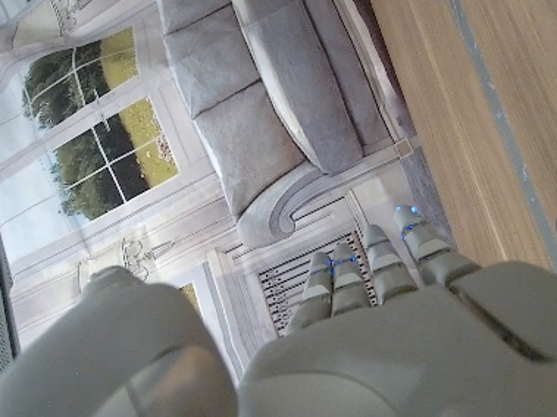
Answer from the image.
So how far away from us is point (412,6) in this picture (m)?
About 0.386m

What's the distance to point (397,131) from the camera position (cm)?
About 53.9cm

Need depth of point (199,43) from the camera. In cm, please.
About 62.9cm

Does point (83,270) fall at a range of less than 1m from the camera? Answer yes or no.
Yes

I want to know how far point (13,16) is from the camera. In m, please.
About 0.780m

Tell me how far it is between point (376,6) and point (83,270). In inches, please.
About 27.3in

